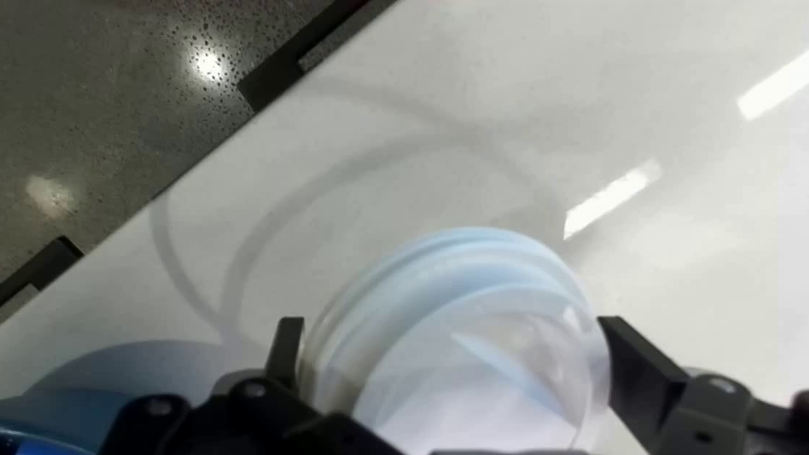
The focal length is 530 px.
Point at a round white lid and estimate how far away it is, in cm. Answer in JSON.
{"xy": [452, 315], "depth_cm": 12.8}
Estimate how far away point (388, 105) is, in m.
0.179
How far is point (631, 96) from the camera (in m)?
0.175
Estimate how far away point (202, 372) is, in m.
0.213
